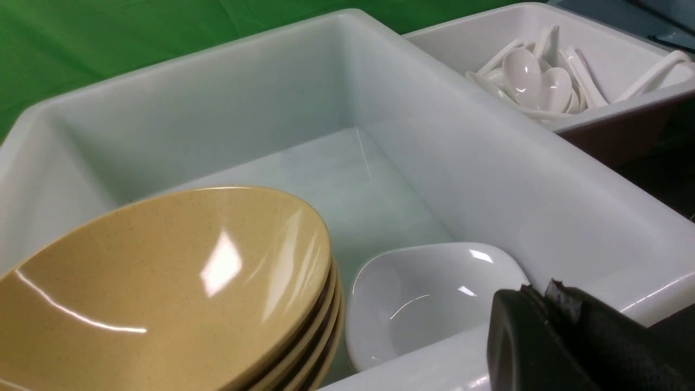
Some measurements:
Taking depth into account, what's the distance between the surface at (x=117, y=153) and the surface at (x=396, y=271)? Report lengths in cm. The direct distance between the surface at (x=117, y=153) and the surface at (x=396, y=271) works out to 40.5 centimetres.
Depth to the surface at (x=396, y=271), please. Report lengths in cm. Measured from the camera, the surface at (x=396, y=271) is 37.6 centimetres away.
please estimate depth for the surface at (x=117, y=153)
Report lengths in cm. The surface at (x=117, y=153) sits 59.9 centimetres from the camera.
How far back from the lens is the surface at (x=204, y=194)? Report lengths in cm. The camera sees the surface at (x=204, y=194) at a depth of 39.0 centimetres.
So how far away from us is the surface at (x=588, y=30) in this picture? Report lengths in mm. The surface at (x=588, y=30) has a depth from the camera of 564 millimetres.
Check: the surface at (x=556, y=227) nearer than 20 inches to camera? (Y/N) Y
